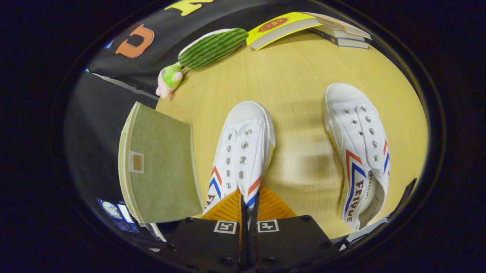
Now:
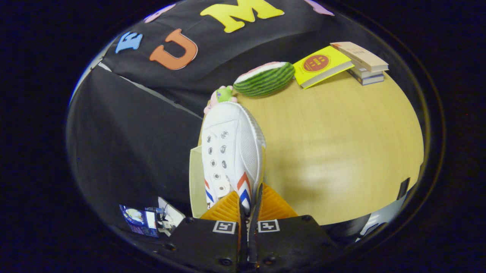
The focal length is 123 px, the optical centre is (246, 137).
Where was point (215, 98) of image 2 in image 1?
[160, 76]
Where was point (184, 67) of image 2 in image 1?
[141, 53]
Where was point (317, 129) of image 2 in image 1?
[264, 92]
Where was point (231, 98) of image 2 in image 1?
[176, 74]
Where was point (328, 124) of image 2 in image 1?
[281, 83]
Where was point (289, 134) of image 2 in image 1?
[225, 103]
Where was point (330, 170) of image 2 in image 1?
[285, 157]
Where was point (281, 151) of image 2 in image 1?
[212, 126]
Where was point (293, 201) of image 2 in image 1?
hidden
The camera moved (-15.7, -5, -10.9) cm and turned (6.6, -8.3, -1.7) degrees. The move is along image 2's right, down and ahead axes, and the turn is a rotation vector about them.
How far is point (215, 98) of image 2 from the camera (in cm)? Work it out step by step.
Same point in image 1: (160, 76)
Lens distortion: too large to triangulate
Estimated depth ≈ 55.4 cm
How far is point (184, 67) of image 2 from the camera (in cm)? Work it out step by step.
Same point in image 1: (141, 53)
Lens distortion: too large to triangulate
Estimated depth ≈ 53.8 cm
